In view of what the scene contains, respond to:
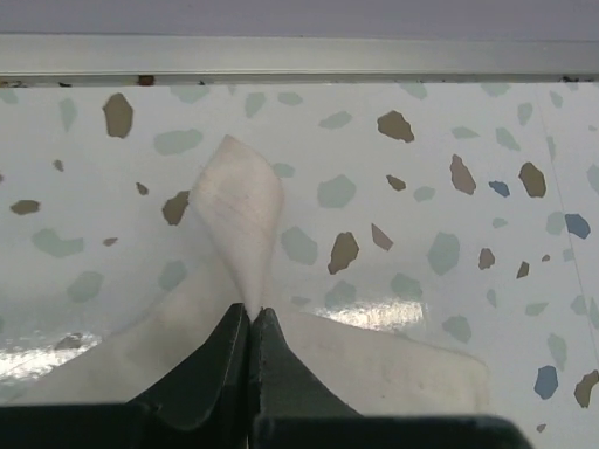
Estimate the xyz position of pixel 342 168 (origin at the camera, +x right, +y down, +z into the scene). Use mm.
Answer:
(20, -26, 213)

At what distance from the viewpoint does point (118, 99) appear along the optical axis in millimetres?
195

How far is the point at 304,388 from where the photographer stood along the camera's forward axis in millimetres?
82

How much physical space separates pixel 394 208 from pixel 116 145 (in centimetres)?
12.7

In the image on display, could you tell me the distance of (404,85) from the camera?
23.1cm

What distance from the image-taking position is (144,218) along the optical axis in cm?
18.6

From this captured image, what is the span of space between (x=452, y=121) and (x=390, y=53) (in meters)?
0.046

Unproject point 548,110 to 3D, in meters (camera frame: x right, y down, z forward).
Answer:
(0.133, -0.061, 0.251)

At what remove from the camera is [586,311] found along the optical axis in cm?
22.8

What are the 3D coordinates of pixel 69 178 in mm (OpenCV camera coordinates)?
(-94, -19, 182)

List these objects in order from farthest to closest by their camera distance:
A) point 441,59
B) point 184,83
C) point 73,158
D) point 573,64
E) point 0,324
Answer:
point 573,64
point 441,59
point 184,83
point 73,158
point 0,324

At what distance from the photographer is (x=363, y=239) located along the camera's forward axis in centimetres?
20.8

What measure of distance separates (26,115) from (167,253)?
82 millimetres

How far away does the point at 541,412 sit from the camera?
210 mm

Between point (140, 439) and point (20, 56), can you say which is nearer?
point (140, 439)

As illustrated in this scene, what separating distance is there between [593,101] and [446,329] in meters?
0.159

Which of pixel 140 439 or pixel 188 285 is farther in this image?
pixel 188 285

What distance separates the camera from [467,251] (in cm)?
21.9

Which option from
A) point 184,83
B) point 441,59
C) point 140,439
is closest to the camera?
point 140,439

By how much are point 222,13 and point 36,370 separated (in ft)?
0.530

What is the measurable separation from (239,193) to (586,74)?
22.1 centimetres

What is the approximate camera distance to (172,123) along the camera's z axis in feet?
0.651
